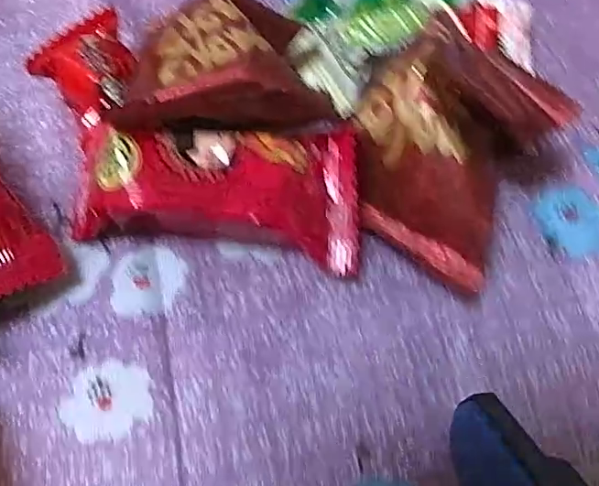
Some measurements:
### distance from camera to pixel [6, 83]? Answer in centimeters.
14.9 centimeters.

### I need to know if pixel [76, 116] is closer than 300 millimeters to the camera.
Yes.

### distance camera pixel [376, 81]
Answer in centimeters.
13.8 centimeters.

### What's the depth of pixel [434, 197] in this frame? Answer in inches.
5.0 inches.

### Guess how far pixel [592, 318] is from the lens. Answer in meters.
0.136 meters.

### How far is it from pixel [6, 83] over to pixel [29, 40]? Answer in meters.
0.020 meters.

